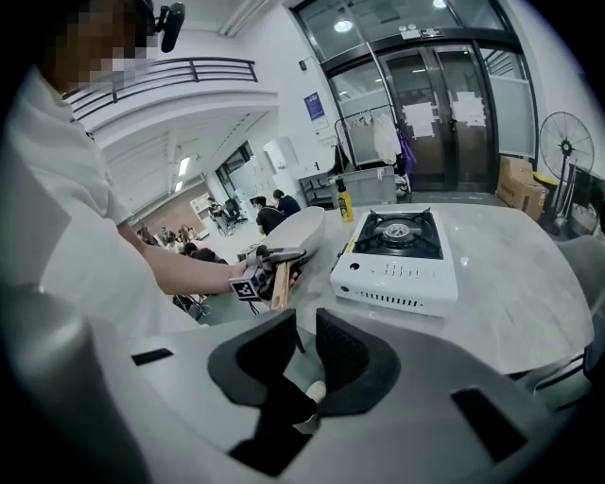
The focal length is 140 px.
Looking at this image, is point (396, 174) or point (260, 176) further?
point (260, 176)

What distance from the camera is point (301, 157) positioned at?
2836 millimetres

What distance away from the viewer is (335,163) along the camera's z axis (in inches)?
94.15

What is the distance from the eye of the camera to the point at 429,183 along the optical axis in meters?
2.00

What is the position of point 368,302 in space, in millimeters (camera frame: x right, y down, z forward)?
(140, 145, 298)

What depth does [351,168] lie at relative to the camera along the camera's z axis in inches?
91.03

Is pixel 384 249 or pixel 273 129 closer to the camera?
pixel 384 249

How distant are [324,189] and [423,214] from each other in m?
2.69

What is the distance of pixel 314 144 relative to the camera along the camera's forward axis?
2.49 meters

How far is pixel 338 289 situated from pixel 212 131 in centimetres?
413.5

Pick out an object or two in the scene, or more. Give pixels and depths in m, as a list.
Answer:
- stove [398,261]: 0.276 m

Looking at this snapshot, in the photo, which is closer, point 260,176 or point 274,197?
point 274,197

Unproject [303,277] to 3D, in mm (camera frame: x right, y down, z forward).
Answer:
(-10, 124, 460)

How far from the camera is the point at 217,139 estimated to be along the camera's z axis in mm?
3062

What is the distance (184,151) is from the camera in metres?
2.57

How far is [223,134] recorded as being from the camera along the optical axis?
298.9cm

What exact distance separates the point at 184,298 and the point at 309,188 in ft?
9.71

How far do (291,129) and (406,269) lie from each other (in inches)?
131.06
